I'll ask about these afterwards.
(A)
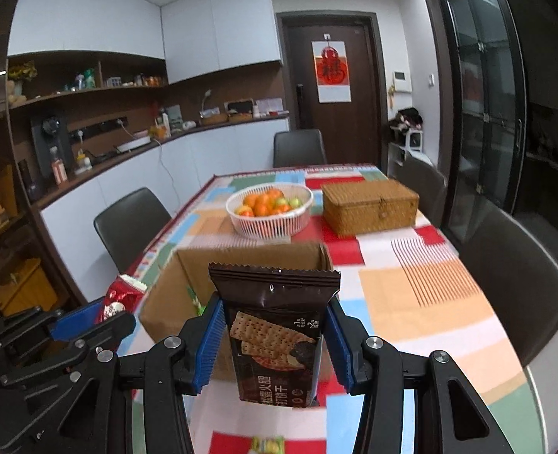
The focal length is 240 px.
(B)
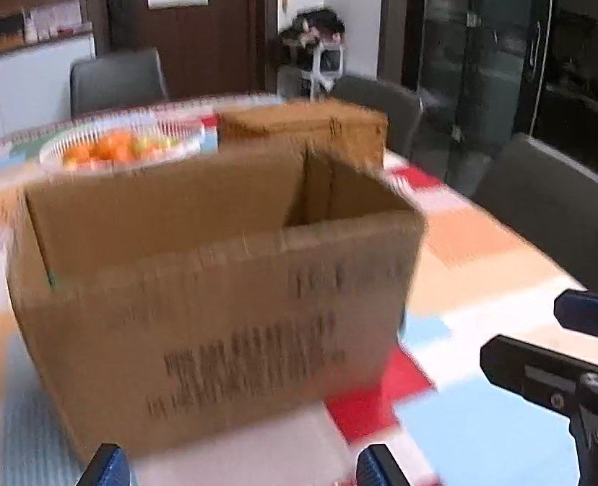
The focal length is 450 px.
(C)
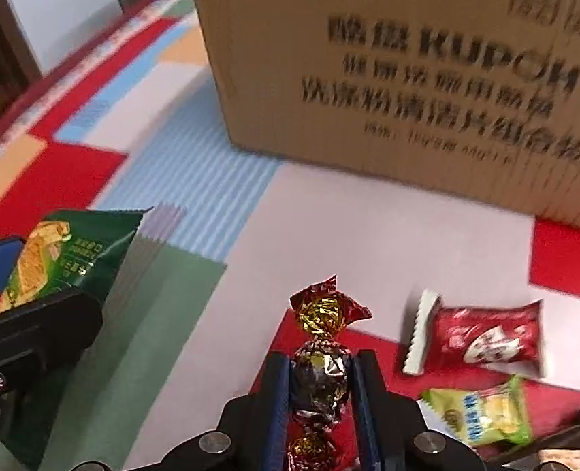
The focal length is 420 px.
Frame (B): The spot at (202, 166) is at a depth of 33 centimetres.
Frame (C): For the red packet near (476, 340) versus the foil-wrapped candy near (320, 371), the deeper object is the red packet.
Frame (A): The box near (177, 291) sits 34 centimetres from the camera.
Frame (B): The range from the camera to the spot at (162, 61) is 229 centimetres.
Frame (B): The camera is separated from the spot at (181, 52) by 232 centimetres.
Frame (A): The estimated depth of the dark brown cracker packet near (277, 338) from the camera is 11 centimetres.
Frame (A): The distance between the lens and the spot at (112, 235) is 77 centimetres.
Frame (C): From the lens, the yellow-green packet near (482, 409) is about 13 centimetres away.
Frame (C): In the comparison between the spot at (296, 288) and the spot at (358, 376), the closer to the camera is the spot at (358, 376).
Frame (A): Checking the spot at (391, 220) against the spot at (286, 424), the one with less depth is the spot at (286, 424).
